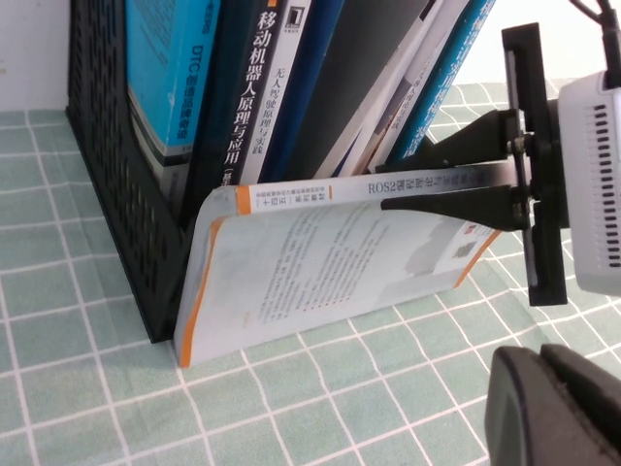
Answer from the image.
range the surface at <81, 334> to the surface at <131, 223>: 8.6 cm.
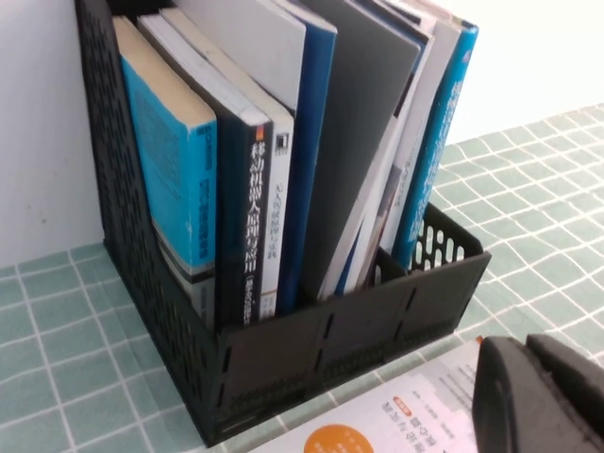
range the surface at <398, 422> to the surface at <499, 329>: 16.6 cm.
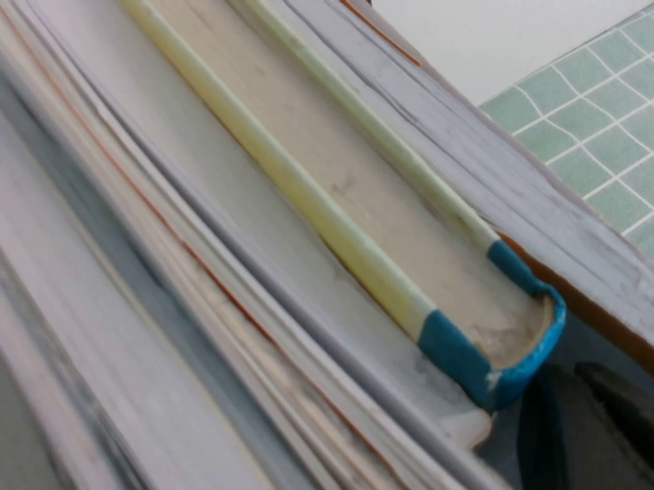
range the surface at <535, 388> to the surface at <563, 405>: 1.0 cm.
